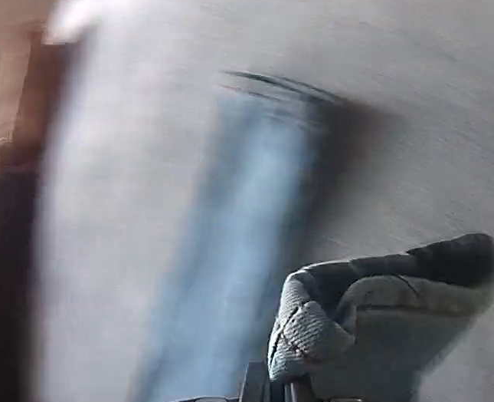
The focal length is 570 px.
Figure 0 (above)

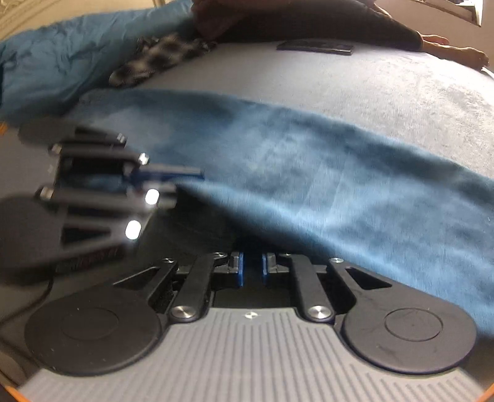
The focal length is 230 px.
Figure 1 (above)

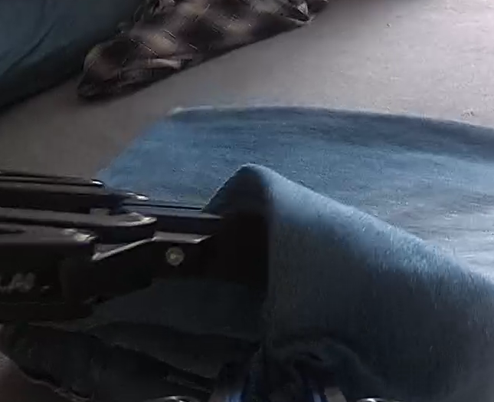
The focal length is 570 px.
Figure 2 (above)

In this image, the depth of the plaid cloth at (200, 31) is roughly 25in.
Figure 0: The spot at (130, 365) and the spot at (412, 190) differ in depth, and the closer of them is the spot at (412, 190).
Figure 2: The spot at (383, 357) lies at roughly 5in from the camera.
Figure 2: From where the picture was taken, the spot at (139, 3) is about 30in away.
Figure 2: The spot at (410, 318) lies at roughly 5in from the camera.
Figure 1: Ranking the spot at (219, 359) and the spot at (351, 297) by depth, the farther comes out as the spot at (351, 297).
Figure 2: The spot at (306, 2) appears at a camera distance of 28in.
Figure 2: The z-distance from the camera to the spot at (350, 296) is 5in.
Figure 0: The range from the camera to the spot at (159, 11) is 25in.
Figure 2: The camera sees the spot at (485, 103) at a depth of 16in.
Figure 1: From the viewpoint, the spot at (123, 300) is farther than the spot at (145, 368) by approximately 1in.
